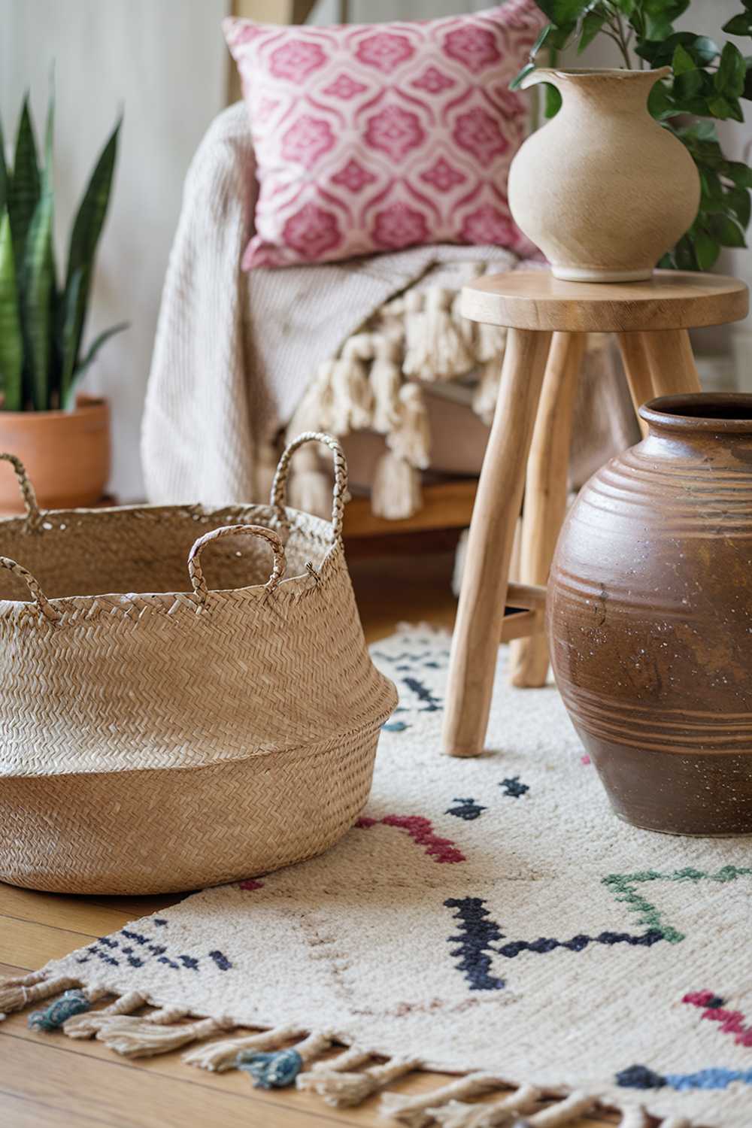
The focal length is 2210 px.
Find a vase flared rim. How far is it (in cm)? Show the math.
Pixel: (605, 72)
Edge pixels: (540, 70), (670, 72)
Size in the image = √((670 − 540)² + (72 − 70)²) = 130 px
True size ≈ 13.3 cm
Distance from the camera = focal length × true size / size in the image = 2210 × 13.3 / 130 = 226.1 cm
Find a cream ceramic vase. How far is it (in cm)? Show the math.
Pixel: (603, 180)
Edge pixels: (596, 71), (607, 281)
Size in the image = √((607 − 596)² + (281 − 71)²) = 210 px
True size ≈ 21.6 cm
Distance from the camera = focal length × true size / size in the image = 2210 × 21.6 / 210 = 227.3 cm
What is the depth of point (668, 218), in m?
2.28
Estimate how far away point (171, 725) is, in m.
2.00
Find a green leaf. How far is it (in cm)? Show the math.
Pixel: (40, 282)
Edge pixels: (36, 408), (52, 92)
Size in the image = √((52 − 36)² + (408 − 92)²) = 316 px
True size ≈ 44.9 cm
Distance from the camera = focal length × true size / size in the image = 2210 × 44.9 / 316 = 314.0 cm
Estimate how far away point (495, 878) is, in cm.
207.2
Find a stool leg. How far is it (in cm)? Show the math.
Pixel: (494, 543)
Edge pixels: (456, 753), (528, 329)
Size in the image = √((528 − 456)² + (753 − 329)²) = 430 px
True size ≈ 45.7 cm
Distance from the camera = focal length × true size / size in the image = 2210 × 45.7 / 430 = 234.9 cm
